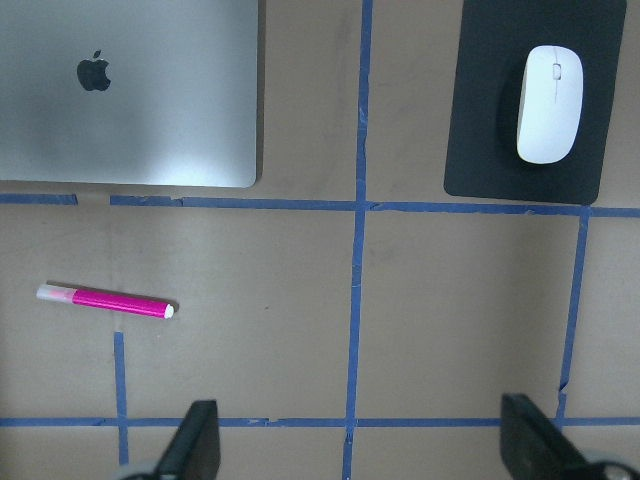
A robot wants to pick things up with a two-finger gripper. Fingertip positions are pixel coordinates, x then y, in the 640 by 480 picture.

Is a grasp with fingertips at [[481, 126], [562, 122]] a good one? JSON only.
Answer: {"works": false, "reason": "finger_hits_object"}

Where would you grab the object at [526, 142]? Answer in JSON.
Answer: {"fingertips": [[505, 104], [583, 108]]}

